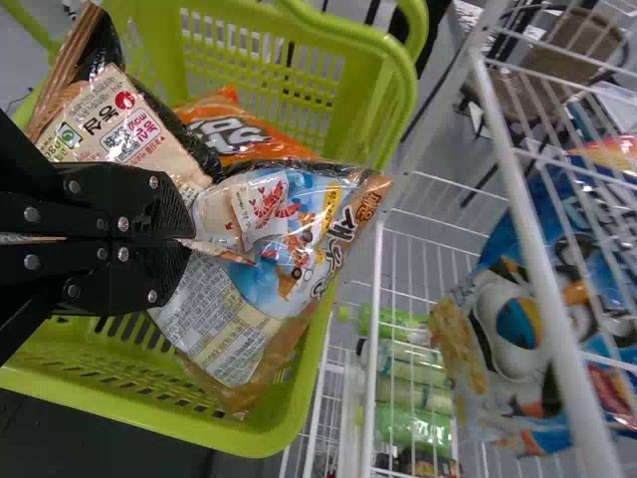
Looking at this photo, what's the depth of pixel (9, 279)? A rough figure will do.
0.09 m
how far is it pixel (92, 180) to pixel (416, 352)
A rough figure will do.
0.67 m
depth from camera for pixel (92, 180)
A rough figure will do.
0.12 m
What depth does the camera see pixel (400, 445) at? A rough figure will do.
0.64 m
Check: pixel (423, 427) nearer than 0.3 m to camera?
No
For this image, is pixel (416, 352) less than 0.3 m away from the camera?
No
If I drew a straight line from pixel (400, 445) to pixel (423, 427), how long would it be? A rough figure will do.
0.05 m
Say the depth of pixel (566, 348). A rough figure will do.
0.17 m
